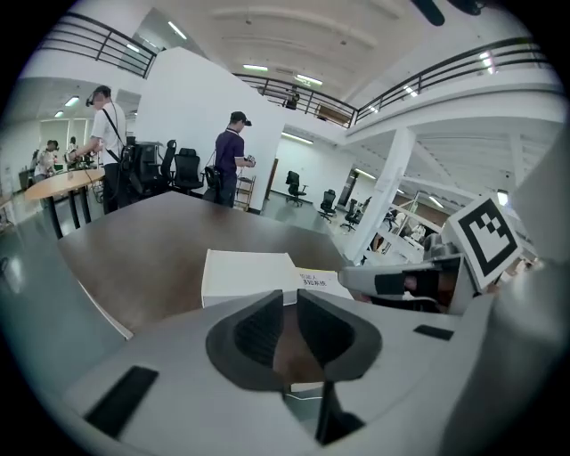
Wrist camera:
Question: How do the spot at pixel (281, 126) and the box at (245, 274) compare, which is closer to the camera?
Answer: the box at (245, 274)

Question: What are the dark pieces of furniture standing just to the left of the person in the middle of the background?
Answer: Office chairs

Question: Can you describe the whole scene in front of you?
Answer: I'm looking through a wide fisheye camera at a dark brown table with a white box resting near my open black gripper fingers. Beyond it is a large, bright indoor space with white walls, office chairs and several people standing around. An upper level with dark railings runs along the top of the room.

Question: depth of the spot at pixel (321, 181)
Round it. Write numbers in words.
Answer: sixteen feet

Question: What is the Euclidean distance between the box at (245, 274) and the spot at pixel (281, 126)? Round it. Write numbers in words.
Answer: ten feet

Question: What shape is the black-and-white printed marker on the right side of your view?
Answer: Square

